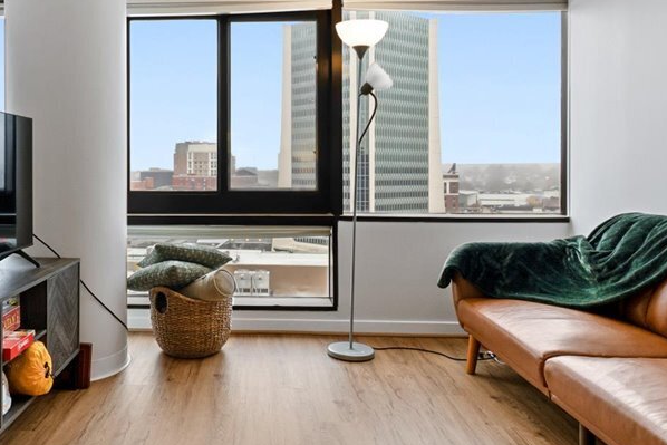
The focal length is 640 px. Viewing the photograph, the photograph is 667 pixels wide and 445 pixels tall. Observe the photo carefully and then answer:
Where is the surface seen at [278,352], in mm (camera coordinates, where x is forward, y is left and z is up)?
(3641, 326, -725)

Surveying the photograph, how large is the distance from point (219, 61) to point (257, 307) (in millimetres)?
1575

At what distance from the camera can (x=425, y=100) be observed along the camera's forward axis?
419cm

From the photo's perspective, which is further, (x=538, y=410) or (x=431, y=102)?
(x=431, y=102)

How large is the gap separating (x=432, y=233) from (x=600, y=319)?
134cm

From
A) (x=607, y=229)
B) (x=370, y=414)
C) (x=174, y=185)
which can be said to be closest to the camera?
(x=370, y=414)

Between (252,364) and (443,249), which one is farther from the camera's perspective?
(443,249)

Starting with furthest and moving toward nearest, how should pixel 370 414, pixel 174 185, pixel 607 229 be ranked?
pixel 174 185
pixel 607 229
pixel 370 414

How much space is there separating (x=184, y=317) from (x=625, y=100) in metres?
2.58

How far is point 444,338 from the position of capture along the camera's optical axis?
13.5 feet

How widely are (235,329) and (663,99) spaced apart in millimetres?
2592

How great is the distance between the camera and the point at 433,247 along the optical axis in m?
4.12

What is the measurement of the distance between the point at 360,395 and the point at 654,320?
1222 millimetres

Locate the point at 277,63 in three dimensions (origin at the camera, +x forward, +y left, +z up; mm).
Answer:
(4067, 372, 1022)

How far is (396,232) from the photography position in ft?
13.4

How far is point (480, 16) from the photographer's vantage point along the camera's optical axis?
420 centimetres

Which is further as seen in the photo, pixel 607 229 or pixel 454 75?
pixel 454 75

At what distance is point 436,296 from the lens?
13.6 feet

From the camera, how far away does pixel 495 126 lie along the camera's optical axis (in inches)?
167

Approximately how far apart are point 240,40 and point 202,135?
65 centimetres

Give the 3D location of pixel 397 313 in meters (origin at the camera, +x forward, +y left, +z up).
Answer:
(4.12, -0.37, -0.56)

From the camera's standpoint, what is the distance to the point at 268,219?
4008mm

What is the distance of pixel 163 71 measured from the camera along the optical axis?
3983mm
